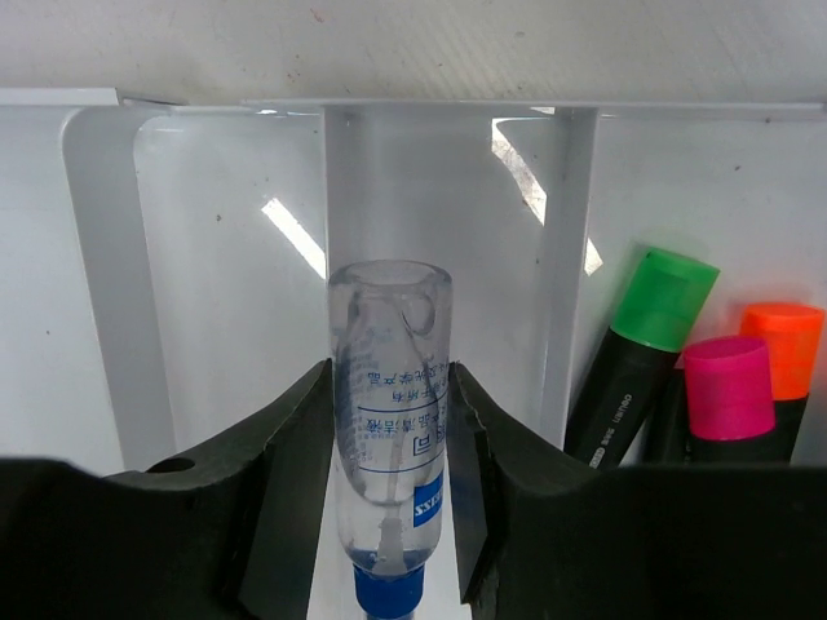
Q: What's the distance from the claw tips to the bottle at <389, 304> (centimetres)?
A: 3.2 cm.
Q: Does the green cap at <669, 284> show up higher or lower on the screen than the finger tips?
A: The green cap at <669, 284> is higher in the picture.
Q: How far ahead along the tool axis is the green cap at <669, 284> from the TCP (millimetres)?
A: The green cap at <669, 284> is 37 mm ahead.
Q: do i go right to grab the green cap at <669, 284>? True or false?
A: true
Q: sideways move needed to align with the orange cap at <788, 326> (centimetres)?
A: It's 13.6 cm right.
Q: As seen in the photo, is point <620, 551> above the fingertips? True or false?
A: False.
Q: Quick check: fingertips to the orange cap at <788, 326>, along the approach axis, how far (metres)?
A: That'd be 0.027 m.
